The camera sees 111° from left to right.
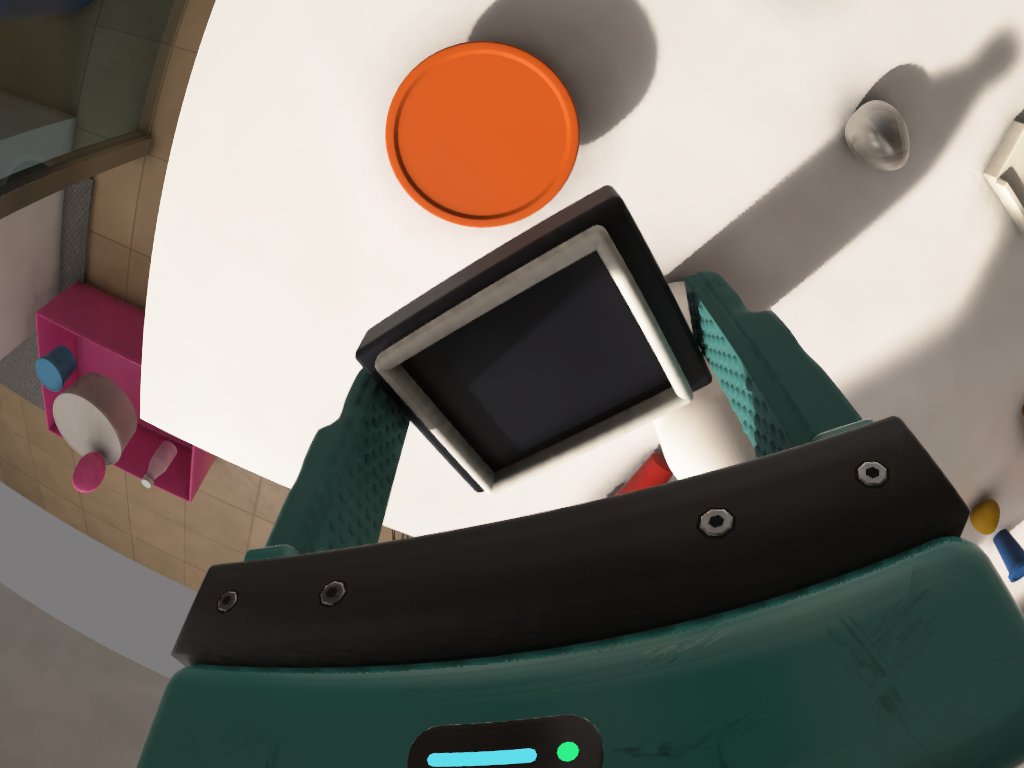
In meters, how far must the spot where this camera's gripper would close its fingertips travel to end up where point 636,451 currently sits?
0.30

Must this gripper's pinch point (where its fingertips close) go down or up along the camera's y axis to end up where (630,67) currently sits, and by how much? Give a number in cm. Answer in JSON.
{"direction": "up", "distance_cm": 17.5}

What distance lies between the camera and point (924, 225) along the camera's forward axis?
1.002 feet

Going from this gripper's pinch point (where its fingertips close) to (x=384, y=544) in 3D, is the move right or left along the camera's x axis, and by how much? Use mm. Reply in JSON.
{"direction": "left", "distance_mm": 26}

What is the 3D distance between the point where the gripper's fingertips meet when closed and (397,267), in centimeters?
21.8

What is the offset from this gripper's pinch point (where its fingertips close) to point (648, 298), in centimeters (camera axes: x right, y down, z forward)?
(2.5, -1.0, -2.6)

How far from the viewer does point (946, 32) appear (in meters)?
0.22

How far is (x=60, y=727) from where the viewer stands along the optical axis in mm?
2183

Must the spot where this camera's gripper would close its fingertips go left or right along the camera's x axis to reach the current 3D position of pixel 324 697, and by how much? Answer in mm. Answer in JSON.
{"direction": "left", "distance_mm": 30}

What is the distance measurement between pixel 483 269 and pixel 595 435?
54 millimetres

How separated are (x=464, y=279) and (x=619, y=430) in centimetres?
5.7

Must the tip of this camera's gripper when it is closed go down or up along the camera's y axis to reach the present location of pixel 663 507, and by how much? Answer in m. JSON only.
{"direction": "down", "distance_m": 0.026}

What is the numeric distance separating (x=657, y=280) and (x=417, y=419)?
0.07m

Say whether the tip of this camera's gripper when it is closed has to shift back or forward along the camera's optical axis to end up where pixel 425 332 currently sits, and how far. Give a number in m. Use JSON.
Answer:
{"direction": "back", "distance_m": 0.027}

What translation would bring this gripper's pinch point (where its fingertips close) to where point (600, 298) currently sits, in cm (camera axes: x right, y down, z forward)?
(1.3, -1.0, -2.6)

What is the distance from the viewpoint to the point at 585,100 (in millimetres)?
280

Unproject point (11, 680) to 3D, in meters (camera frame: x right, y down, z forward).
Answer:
(-3.644, 2.159, 2.161)

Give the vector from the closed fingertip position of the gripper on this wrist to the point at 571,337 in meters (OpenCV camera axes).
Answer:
(0.007, -0.001, -0.020)

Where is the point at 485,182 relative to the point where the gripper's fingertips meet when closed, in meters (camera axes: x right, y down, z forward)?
(-0.022, -0.099, 0.122)

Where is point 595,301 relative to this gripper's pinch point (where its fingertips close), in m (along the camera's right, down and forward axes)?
(0.012, -0.009, -0.025)
